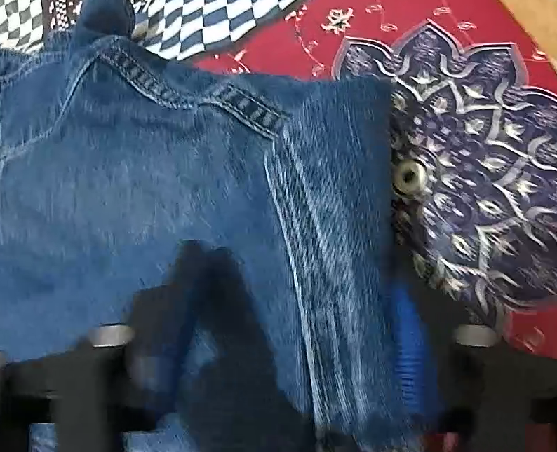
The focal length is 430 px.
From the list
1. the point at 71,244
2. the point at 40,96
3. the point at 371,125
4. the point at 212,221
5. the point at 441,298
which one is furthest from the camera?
the point at 40,96

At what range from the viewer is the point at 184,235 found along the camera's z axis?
0.148 m

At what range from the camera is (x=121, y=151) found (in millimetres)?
178

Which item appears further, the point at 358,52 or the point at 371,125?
the point at 358,52

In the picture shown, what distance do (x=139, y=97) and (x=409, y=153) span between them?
124mm

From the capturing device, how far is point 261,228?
0.416ft

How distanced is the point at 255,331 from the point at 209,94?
0.097 meters

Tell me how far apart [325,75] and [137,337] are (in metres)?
0.119

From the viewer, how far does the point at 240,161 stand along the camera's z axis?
147 millimetres

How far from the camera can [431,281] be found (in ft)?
0.381

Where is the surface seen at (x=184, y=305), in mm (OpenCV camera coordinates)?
(-22, 19, 98)

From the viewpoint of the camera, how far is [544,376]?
71 mm

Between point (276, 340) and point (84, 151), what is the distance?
0.133 meters

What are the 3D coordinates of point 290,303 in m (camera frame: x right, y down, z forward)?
(0.003, 0.021, 0.112)

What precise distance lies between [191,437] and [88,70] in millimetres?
175

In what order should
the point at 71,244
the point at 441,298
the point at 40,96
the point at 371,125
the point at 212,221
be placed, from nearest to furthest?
the point at 441,298 → the point at 371,125 → the point at 212,221 → the point at 71,244 → the point at 40,96

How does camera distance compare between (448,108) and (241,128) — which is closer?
(448,108)

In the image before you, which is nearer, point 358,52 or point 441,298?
point 441,298

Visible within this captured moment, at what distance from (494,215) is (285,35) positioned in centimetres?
12.0

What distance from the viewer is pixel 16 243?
191 millimetres

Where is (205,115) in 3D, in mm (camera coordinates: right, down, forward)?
(-29, -42, 162)

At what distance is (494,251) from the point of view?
11.2 centimetres

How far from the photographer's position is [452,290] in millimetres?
113
